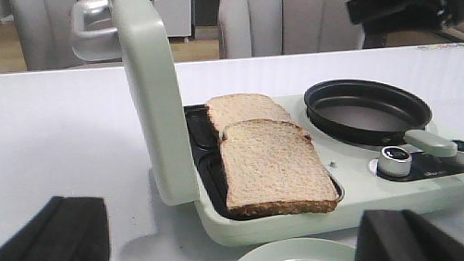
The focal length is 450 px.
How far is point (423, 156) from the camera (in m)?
0.521
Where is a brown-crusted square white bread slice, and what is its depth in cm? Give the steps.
Pixel: (276, 175)
Endpoints: (225, 169), (322, 164)
Size in pixels = sqrt((322 - 225)**2 + (169 - 164)**2) = 97 px
True size ~ 10.1 cm
Depth = focal length * true size / size in pixels = 450 * 10.1 / 97 = 46.9 cm
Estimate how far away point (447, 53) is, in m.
1.058
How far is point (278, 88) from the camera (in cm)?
84.3
